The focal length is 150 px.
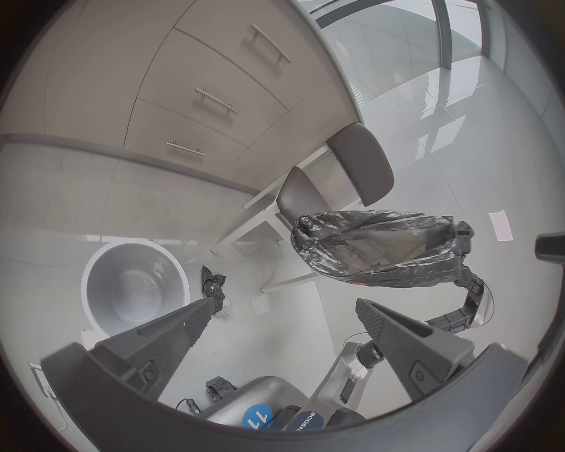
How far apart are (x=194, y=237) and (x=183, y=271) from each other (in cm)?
34.3

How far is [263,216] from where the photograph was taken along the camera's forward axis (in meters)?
0.461

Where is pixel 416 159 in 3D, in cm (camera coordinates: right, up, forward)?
(94.0, 46.8, 79.5)

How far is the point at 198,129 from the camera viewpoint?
43.5 cm

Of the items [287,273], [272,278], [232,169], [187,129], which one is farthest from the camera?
[287,273]

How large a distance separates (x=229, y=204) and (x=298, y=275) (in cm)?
68.8

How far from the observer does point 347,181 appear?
1.111 meters

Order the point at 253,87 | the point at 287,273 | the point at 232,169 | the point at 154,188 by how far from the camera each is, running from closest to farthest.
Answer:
1. the point at 253,87
2. the point at 154,188
3. the point at 232,169
4. the point at 287,273

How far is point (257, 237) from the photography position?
3.022 ft

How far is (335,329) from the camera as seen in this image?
1.051m

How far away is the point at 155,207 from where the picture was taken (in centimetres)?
50.9

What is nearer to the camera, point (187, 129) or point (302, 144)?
point (187, 129)

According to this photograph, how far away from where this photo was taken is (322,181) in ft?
3.361

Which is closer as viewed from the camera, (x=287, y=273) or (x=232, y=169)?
(x=232, y=169)

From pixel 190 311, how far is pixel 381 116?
1.503 meters

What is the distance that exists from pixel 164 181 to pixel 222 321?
0.669m

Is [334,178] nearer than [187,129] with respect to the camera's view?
No

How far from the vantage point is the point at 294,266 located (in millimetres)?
1089

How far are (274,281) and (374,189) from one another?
742 mm

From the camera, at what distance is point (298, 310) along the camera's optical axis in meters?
0.918

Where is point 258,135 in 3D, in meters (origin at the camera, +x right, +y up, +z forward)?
(-0.096, 0.359, 0.545)

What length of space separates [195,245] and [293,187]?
0.474 meters

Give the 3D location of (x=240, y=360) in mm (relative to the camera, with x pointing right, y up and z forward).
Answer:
(-178, -575, 505)
